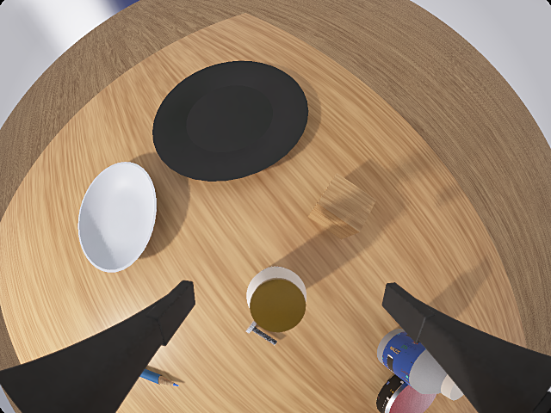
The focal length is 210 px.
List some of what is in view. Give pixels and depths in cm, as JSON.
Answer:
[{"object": "block", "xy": [343, 208], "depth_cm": 18.4}, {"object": "bowl", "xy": [117, 217], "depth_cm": 23.0}, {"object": "plate", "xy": [230, 120], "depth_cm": 26.8}, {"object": "bolt", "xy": [260, 333], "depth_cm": 19.4}, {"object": "bottle", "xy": [276, 298], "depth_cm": 10.5}, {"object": "can", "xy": [402, 397], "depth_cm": 14.3}]

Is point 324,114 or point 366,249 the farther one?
point 324,114

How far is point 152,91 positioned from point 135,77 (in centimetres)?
9.0

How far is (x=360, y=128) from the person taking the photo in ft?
0.90

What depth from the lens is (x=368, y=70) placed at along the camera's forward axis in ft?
3.73

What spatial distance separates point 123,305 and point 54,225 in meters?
0.21

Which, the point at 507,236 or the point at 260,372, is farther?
the point at 507,236

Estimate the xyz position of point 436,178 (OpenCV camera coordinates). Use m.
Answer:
(0.245, -0.042, 0.255)

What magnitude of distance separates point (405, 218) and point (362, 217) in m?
0.10

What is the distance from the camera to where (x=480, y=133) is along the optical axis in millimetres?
1056

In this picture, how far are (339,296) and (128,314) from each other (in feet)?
0.85

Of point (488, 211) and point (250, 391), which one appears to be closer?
point (250, 391)

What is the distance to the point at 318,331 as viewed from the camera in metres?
0.20

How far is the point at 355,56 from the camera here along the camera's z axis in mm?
1179

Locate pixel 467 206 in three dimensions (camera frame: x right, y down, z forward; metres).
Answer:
(0.309, 0.001, 0.244)

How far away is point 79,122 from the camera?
28.4 cm

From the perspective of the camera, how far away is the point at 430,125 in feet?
3.38

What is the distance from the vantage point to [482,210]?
0.88 metres
